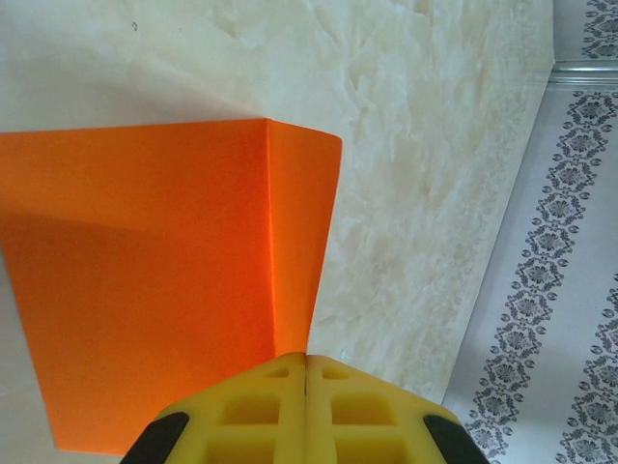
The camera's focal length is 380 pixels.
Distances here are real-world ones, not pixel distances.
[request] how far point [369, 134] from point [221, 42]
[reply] It's about 116mm.
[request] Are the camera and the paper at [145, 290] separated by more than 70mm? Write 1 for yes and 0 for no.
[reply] 1
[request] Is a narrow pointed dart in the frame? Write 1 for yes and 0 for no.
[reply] 0
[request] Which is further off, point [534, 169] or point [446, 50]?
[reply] It would be point [534, 169].
